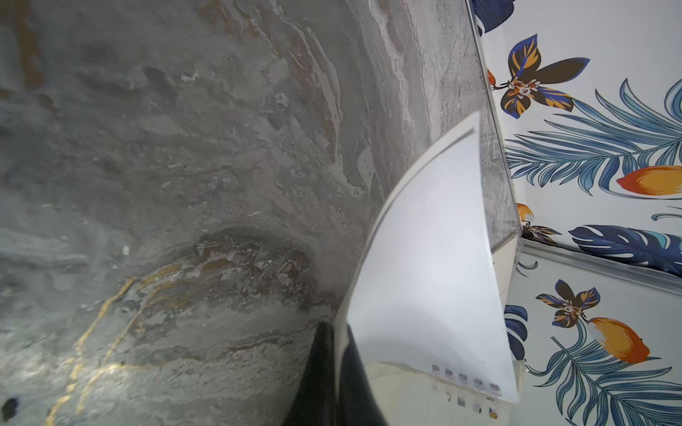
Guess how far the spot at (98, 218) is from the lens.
10.2 cm.

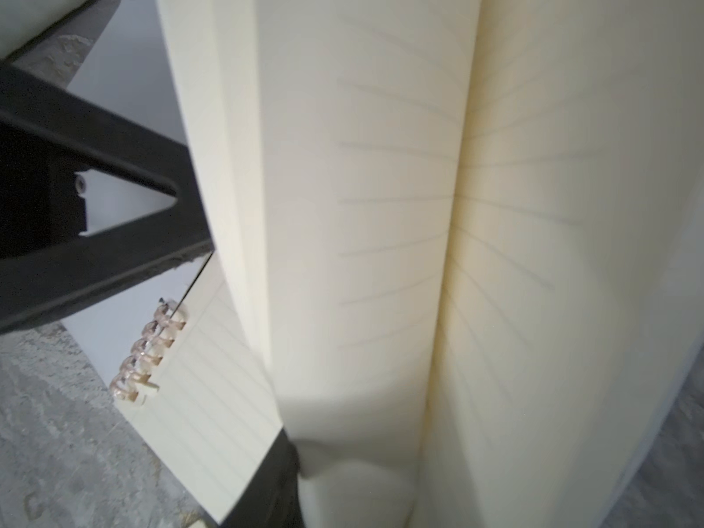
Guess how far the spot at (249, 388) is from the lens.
14.1 cm.

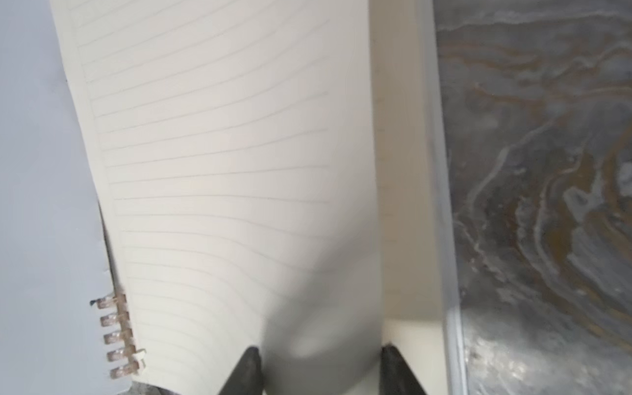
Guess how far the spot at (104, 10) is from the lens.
14.2 cm.

